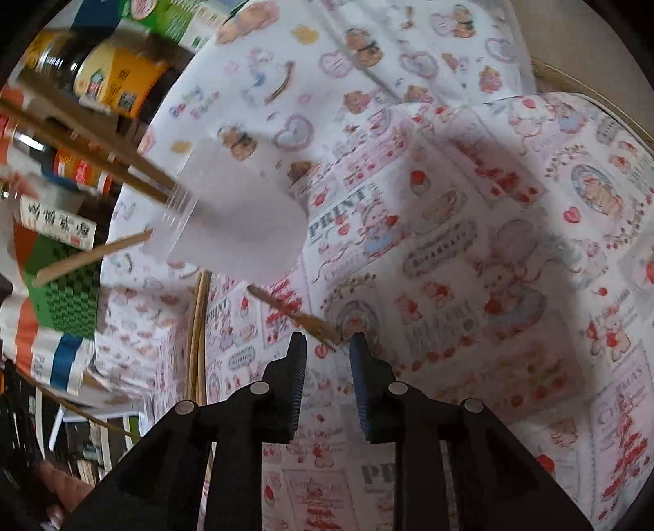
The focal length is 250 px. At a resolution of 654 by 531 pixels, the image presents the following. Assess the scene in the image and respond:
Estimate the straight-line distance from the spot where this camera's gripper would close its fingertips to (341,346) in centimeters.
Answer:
1.1

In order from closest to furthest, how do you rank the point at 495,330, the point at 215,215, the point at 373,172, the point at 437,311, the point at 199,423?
the point at 199,423, the point at 495,330, the point at 437,311, the point at 215,215, the point at 373,172

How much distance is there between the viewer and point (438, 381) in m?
0.096

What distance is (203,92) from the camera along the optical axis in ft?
0.424

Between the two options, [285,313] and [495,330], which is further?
[285,313]

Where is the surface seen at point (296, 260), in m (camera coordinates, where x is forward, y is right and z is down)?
(0.187, -0.023, -0.011)

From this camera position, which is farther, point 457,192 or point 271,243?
point 271,243

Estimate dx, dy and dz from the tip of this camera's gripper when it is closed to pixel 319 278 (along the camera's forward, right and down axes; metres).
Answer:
(0.036, -0.006, -0.035)

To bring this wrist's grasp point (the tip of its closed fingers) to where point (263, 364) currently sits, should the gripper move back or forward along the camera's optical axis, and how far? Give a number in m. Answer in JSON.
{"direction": "forward", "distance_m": 0.047}

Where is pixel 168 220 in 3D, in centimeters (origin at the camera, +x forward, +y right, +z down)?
(11.6, -8.8, -3.1)

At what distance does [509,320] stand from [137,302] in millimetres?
419

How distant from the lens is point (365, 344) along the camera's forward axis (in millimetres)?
108

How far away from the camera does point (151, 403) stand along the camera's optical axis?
40.7 cm

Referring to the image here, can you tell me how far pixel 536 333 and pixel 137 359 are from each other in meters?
0.631

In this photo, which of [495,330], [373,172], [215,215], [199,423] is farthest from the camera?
[373,172]

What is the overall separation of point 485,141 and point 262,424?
0.171 meters

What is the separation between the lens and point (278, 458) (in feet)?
0.451

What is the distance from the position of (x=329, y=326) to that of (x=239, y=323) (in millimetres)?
107

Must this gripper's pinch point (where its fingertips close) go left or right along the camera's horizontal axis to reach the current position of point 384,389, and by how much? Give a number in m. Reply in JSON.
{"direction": "right", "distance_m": 0.019}

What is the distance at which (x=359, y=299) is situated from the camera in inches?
5.49

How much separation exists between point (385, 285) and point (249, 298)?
13.3cm

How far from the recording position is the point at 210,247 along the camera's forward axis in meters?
0.142

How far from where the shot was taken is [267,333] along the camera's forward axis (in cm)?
18.5

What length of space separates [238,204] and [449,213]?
4.72 inches

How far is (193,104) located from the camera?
0.134m

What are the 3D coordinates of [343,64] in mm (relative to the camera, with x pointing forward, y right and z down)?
(140, 13, -161)
